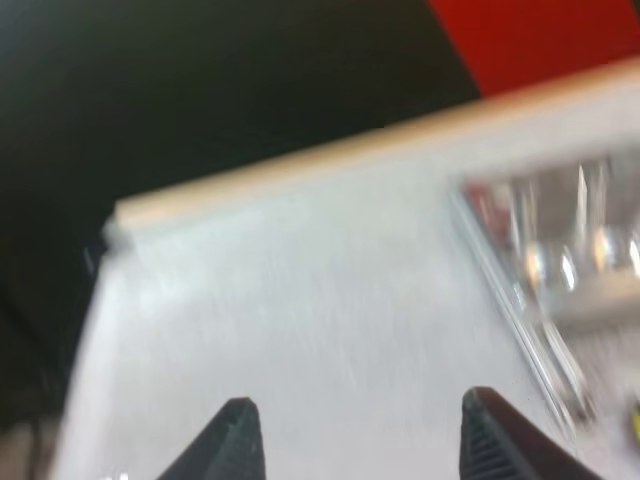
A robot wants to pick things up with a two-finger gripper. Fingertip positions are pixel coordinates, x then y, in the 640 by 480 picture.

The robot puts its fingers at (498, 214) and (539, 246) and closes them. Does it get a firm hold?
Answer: Yes

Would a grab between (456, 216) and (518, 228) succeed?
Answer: No

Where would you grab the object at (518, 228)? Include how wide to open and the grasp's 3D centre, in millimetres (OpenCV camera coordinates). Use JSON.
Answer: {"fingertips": [[493, 220], [555, 233]], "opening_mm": 51, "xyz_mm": [151, -19, 483]}

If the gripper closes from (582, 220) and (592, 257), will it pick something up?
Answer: No

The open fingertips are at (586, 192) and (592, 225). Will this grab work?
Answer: Yes

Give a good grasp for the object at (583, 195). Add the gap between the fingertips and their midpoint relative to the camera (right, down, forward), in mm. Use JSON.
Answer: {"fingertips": [[562, 209], [615, 207]], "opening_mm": 38, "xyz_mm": [203, -34, 486]}

